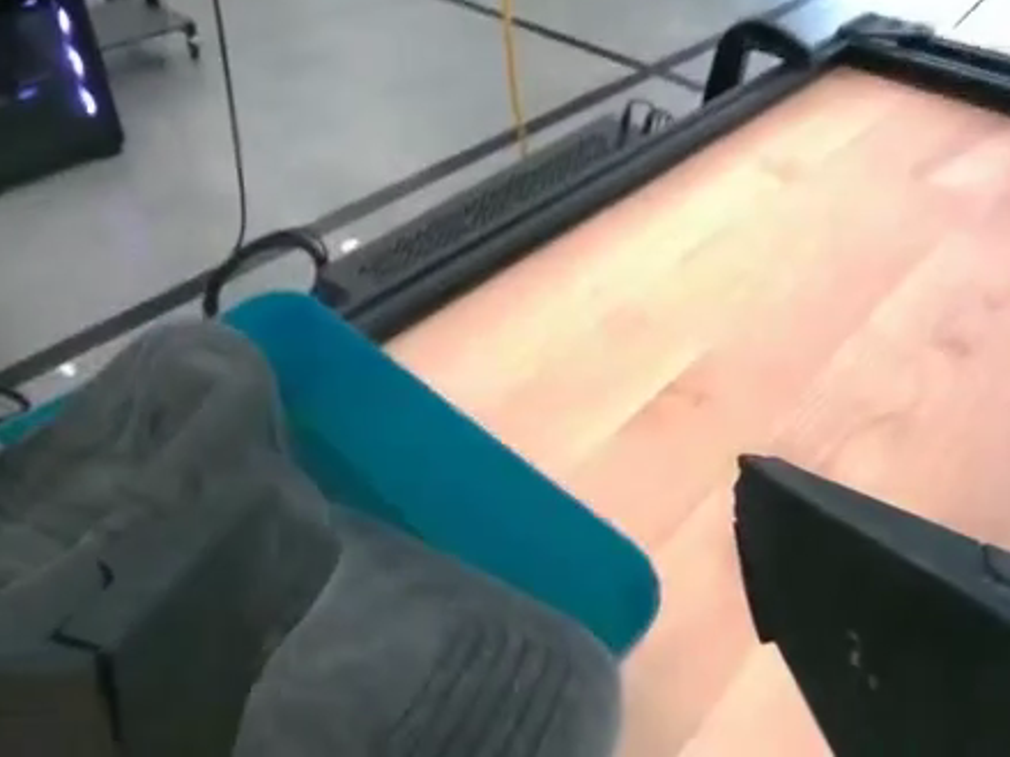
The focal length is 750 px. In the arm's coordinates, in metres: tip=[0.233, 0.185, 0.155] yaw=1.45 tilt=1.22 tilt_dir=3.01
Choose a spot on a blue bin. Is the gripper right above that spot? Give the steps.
Blue bin: at (406, 461)
Spot straight below the gripper: below the image
Error right in the image ≈ -0.016 m
Error up in the image ≈ 0.097 m
Image right, in the arm's axes = (cos(yaw), sin(yaw)) = (cos(1.45), sin(1.45)) = (0.121, 0.993)
Image up, in the arm's axes = (-sin(yaw), cos(yaw)) = (-0.993, 0.121)
Move = error right · image right + error up · image up = -0.016 · (0.121, 0.993) + 0.097 · (-0.993, 0.121) = (-0.098, -0.004) m
Target = tip + move = (0.233, 0.185) + (-0.098, -0.004) = (0.135, 0.181) m
Length of the move = √((-0.098)² + (-0.004)²) = 0.098 m
Lined up (within 0.02 m)? 0.098 ≥ 0.02, so no
